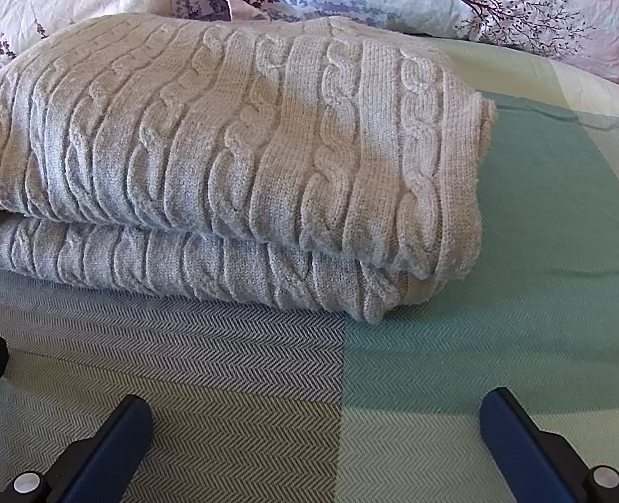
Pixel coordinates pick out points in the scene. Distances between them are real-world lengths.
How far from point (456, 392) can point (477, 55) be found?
28.0 centimetres

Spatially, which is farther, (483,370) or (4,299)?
(4,299)

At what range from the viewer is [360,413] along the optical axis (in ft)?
0.37

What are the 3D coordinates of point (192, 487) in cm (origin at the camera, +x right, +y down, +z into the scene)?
(-3.6, 7.0, 9.9)

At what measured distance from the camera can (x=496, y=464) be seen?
0.10 meters

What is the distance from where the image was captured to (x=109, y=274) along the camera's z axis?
0.432 feet

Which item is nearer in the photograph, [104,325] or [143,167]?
[143,167]

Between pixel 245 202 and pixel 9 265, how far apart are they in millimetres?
120

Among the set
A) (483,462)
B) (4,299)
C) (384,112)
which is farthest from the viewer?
(4,299)

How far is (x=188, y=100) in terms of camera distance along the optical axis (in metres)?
0.12

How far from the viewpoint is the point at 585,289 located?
0.14 m

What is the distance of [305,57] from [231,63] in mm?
29

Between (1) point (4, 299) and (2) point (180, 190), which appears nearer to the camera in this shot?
(2) point (180, 190)

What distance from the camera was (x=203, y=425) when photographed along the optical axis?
4.40 inches

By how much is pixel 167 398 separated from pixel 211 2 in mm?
346

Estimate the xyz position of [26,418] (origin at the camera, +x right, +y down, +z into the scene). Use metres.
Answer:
(-0.107, 0.060, 0.110)

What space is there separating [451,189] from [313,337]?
0.216ft

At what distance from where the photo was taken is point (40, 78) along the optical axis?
0.12 metres

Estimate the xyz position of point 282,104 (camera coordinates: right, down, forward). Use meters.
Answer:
(-0.009, -0.050, 0.127)

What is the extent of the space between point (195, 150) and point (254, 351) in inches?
2.65

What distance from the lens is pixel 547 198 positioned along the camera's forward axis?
0.566 feet

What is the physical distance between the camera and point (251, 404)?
116 millimetres

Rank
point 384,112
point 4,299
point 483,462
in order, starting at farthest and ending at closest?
1. point 4,299
2. point 384,112
3. point 483,462
